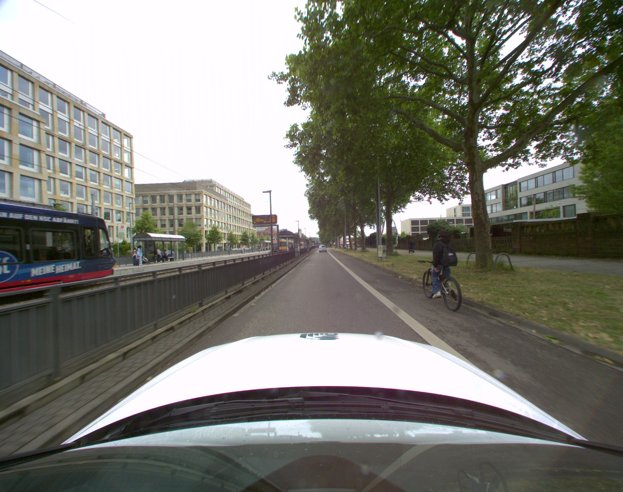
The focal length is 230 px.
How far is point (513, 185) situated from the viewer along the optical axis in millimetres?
59856

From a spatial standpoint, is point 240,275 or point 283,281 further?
point 283,281

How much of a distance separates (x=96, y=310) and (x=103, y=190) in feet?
214

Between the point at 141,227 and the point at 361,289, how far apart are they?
42415mm

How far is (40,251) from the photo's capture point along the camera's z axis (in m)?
10.7

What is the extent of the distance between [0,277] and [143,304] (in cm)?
876

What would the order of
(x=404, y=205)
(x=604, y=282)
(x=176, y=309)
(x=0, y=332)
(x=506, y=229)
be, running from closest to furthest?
(x=0, y=332) → (x=176, y=309) → (x=604, y=282) → (x=506, y=229) → (x=404, y=205)

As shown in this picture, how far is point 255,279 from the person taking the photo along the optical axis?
9273mm

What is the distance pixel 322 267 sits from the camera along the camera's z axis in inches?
623

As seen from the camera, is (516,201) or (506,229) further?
(516,201)

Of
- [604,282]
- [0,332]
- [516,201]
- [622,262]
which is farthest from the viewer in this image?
[516,201]

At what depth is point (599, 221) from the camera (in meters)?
13.0

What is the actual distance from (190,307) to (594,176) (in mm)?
34974

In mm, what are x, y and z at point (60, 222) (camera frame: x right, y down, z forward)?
(-10414, -886, 9492)

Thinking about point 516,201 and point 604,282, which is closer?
point 604,282

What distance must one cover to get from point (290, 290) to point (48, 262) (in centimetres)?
948

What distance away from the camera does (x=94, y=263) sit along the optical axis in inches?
429

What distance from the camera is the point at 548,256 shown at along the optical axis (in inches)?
575

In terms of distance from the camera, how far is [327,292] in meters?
7.42

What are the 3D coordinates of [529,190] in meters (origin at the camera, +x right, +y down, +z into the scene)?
(50.71, -12.76, 55.29)

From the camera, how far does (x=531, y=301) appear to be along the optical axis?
16.9 ft

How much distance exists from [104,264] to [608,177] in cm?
3946

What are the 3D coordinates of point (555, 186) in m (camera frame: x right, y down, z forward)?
(50.44, -12.04, 49.07)
